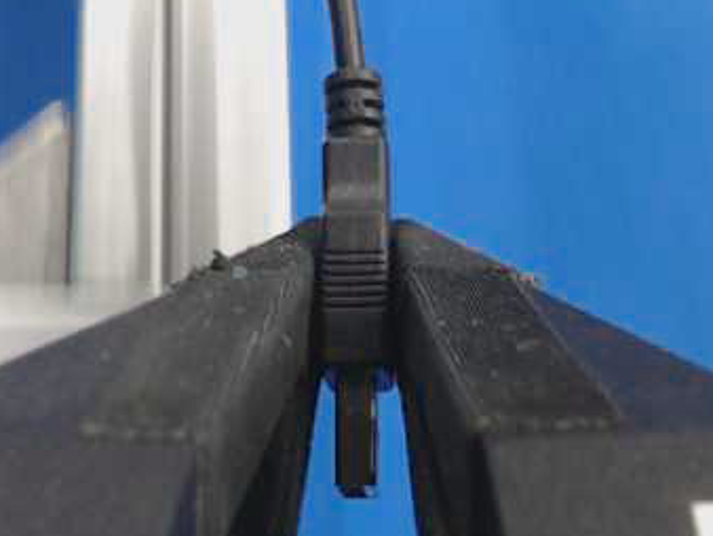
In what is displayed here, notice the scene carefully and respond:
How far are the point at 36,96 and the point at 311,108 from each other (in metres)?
0.044

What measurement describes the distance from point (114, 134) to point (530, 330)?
3.66 inches

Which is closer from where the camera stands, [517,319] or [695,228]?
[517,319]

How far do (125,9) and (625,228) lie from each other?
0.090 m

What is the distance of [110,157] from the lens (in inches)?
7.04

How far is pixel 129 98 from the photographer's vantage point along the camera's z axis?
0.601ft

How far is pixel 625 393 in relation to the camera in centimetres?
8.5

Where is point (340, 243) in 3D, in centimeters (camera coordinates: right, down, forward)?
(-0.2, -0.3, 14.1)

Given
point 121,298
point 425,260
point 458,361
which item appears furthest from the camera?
point 121,298

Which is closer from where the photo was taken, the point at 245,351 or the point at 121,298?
the point at 245,351

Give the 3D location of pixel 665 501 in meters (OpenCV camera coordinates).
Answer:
(0.016, 0.012, 0.070)

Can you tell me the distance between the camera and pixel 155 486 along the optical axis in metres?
0.071

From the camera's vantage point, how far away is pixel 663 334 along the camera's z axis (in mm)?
217

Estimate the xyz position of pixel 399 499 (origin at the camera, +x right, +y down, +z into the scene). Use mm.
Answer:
(6, 34, 199)

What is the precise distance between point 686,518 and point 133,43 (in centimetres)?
13.5

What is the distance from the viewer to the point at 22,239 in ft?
0.573

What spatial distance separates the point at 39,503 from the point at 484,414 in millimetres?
27

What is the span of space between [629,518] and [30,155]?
0.127 meters

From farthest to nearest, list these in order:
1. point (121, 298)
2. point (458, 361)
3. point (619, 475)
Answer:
point (121, 298) > point (458, 361) > point (619, 475)

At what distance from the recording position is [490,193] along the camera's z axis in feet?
0.723

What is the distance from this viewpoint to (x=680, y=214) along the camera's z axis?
22.6 cm

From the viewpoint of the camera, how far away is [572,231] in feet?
0.724

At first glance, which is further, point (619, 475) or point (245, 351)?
point (245, 351)
